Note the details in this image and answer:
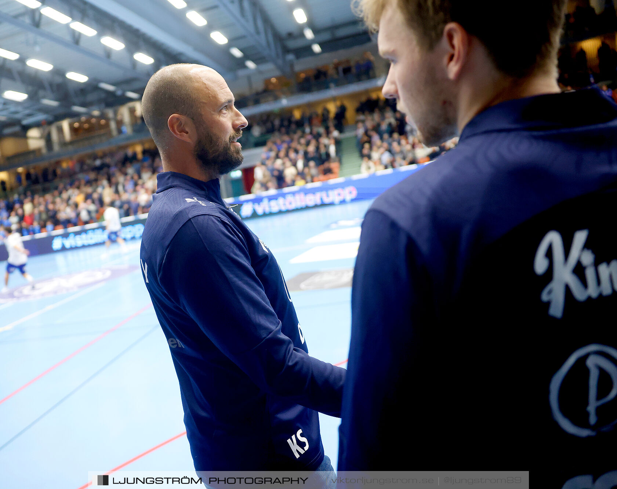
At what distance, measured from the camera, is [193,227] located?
1.29m

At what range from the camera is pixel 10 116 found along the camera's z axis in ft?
90.0

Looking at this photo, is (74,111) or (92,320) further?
(74,111)

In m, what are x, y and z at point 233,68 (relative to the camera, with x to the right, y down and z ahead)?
(-4.50, -10.56, 25.97)

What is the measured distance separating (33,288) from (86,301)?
369cm

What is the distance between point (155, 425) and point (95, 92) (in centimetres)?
2897

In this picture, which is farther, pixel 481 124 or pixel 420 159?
pixel 420 159

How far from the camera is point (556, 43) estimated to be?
717 millimetres

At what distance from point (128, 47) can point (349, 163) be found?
11.5 metres

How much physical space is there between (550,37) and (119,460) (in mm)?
3557

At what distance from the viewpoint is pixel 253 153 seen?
81.7ft

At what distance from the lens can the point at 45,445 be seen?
355 cm

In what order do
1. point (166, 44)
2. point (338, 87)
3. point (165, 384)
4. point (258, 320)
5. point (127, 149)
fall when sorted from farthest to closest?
point (127, 149)
point (338, 87)
point (166, 44)
point (165, 384)
point (258, 320)

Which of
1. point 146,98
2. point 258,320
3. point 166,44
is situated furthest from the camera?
point 166,44

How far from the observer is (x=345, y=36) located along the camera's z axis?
86.4ft

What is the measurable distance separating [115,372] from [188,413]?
3718 mm

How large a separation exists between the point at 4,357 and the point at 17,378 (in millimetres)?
1186

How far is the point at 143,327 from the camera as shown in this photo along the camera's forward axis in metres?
6.21

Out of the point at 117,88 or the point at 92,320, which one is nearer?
the point at 92,320

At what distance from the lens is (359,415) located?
65cm

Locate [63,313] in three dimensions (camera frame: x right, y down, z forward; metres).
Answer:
(-4.43, 1.25, 7.82)

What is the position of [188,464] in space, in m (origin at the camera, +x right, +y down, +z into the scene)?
(-0.82, 1.50, 2.95)

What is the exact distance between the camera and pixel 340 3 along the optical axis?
21078 millimetres
